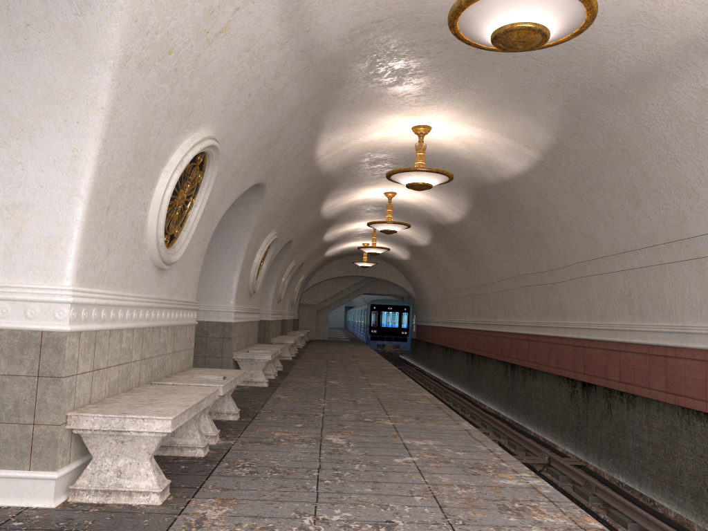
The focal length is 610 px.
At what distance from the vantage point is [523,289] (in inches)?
505

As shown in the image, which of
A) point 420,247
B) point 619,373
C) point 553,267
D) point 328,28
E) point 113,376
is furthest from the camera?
point 420,247

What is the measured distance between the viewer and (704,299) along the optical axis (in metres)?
6.67

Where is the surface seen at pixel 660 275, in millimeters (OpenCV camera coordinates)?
(3753, 123, 7504)

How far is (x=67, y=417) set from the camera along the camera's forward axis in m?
3.53

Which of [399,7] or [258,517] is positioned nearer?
[258,517]

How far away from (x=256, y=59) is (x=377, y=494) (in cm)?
342

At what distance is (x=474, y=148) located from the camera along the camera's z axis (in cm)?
966

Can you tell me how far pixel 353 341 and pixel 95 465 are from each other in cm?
2676

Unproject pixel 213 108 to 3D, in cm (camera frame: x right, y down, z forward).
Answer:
(-113, -127, 497)

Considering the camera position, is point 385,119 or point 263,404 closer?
point 263,404

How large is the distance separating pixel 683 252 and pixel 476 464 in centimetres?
383

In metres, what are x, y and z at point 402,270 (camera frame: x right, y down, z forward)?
(2.17, 0.23, 27.27)

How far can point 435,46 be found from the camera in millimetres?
6409

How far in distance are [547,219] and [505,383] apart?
5.53 m

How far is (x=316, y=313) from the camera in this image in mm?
29650

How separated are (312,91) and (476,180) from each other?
5395 millimetres

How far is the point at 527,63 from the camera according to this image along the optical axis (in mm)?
6564

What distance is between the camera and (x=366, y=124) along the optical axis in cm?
866

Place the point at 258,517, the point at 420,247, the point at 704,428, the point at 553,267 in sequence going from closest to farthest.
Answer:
1. the point at 258,517
2. the point at 704,428
3. the point at 553,267
4. the point at 420,247

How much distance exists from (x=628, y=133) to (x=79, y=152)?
18.6 ft

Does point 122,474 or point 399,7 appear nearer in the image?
point 122,474

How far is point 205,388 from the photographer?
496cm
